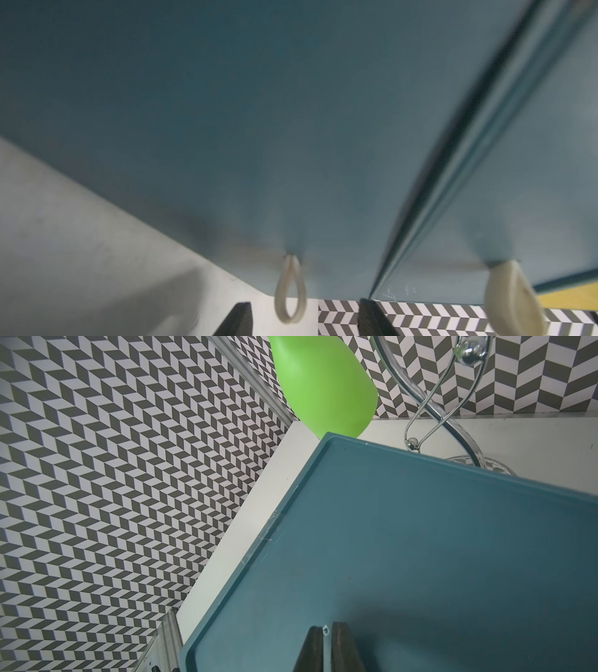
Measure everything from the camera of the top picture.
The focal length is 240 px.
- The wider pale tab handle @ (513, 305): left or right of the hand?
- Right
